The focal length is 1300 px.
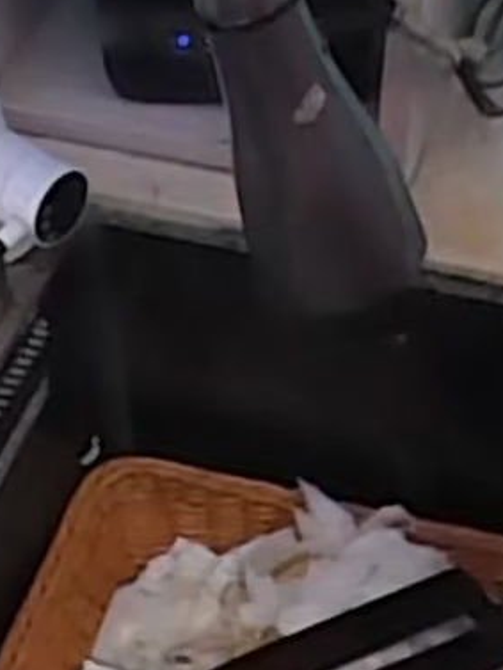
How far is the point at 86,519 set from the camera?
0.808 meters

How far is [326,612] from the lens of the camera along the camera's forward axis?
2.446 ft

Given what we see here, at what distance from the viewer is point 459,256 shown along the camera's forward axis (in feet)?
2.291

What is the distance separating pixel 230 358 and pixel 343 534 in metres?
0.132

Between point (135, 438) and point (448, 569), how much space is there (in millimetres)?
229

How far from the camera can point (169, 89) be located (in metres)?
0.789

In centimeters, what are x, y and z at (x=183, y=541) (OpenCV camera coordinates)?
(-4.4, 13.4, 84.6)

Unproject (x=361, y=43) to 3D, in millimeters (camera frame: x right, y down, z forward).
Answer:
(55, -148, 667)

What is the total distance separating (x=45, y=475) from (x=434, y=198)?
31.5 cm

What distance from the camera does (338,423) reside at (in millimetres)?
888

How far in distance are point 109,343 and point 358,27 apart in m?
0.265

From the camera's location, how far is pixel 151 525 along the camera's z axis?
84.3 cm

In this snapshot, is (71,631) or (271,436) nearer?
(71,631)

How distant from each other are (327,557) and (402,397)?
13.8 cm

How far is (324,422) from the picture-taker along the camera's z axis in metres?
0.883

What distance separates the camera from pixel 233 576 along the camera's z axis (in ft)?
2.676

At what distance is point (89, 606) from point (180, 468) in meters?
0.104

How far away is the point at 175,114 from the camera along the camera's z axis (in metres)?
0.797

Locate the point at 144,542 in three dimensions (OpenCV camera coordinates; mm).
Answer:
(-69, 135, 843)

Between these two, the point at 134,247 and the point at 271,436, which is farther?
the point at 271,436
